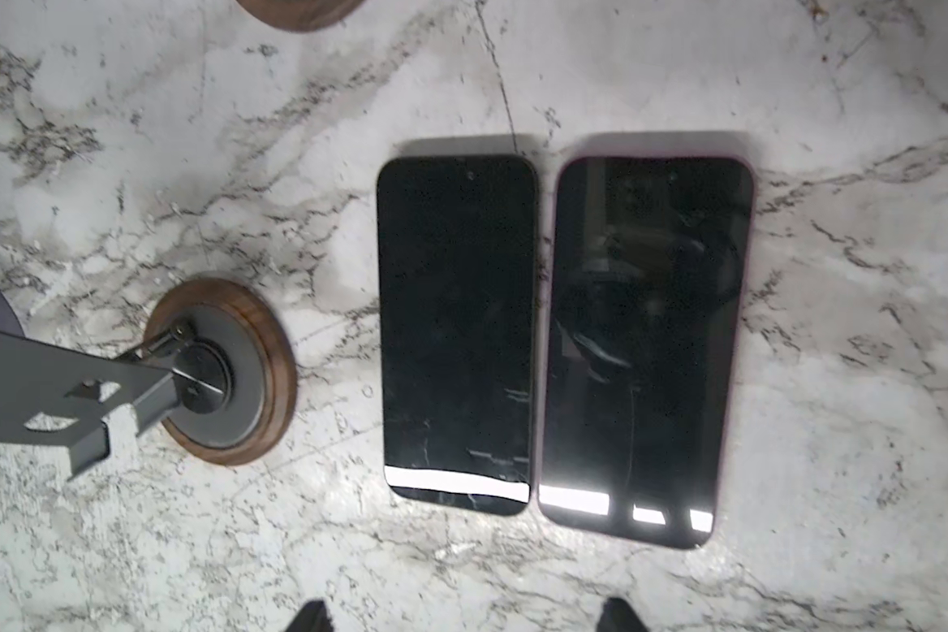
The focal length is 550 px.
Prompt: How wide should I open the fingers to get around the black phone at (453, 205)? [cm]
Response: Maybe 7 centimetres.

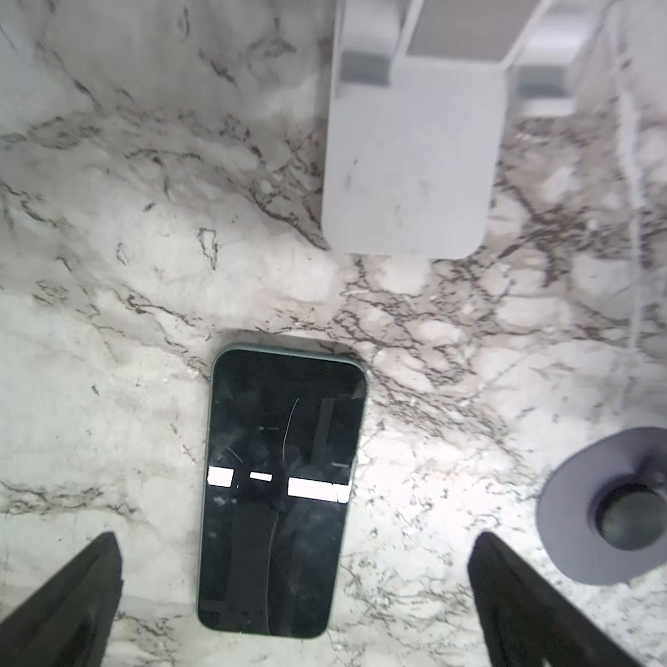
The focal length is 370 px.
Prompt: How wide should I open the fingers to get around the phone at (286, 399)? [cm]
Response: Maybe 7 centimetres.

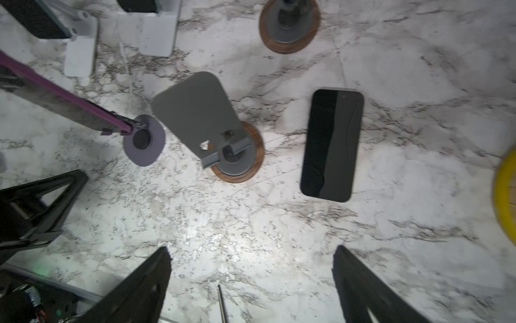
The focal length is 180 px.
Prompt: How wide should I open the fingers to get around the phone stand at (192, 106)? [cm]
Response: Maybe 7 centimetres.

